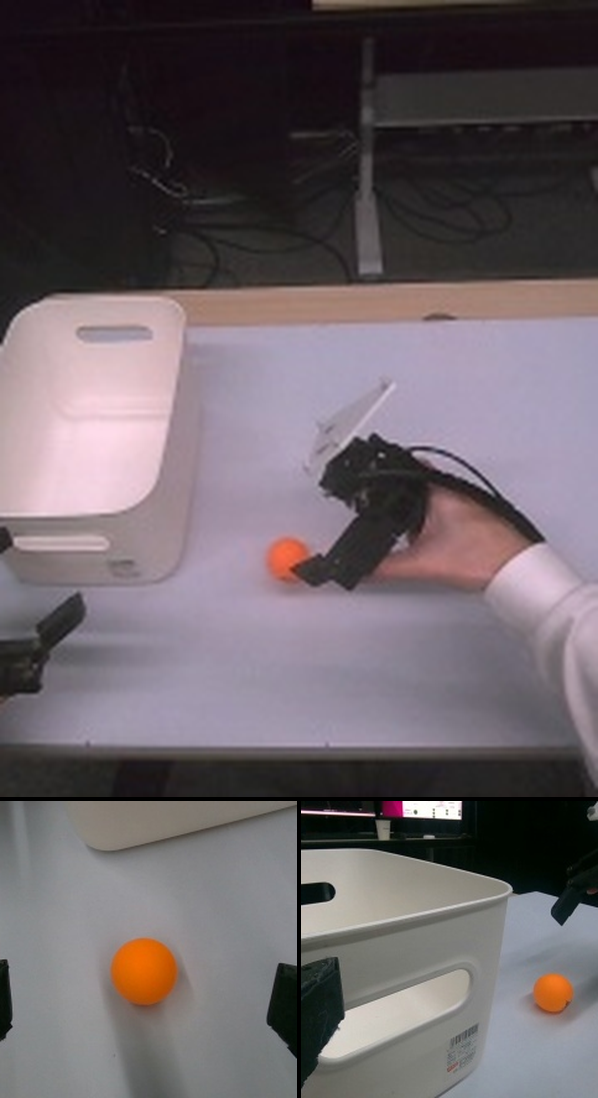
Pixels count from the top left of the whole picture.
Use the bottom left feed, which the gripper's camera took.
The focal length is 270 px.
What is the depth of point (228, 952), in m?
0.182
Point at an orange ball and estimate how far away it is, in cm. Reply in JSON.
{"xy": [144, 971], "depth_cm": 14.4}
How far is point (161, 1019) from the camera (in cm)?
16.9
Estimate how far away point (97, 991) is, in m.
0.180
